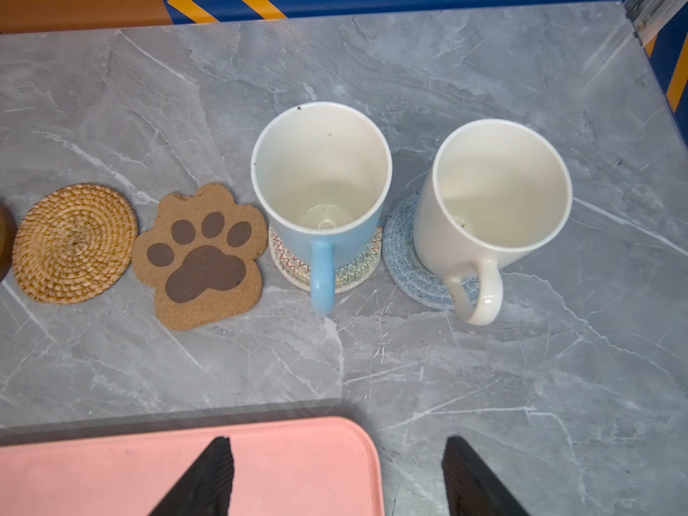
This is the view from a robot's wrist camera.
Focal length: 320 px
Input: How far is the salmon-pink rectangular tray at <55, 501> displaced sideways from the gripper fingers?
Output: 8.2 inches to the left.
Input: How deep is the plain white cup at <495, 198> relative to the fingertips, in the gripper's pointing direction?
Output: 7.0 inches.
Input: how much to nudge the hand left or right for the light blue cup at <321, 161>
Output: 0.5 inches to the left.
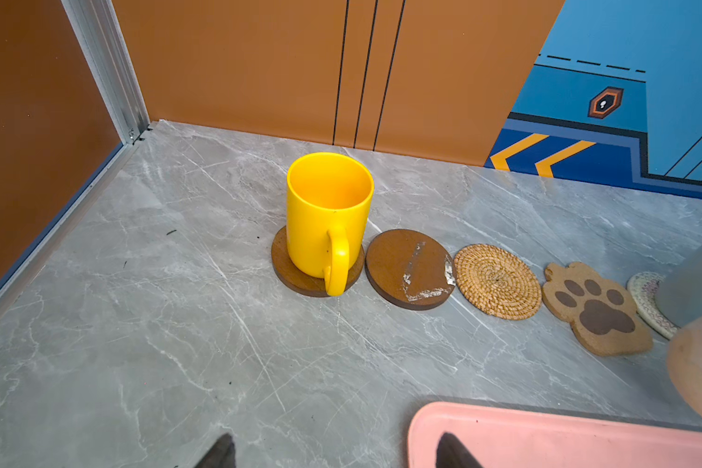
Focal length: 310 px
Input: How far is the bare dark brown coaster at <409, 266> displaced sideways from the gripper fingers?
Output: 3.5 inches to the right.
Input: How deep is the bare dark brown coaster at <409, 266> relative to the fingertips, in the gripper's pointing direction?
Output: 10.7 inches.
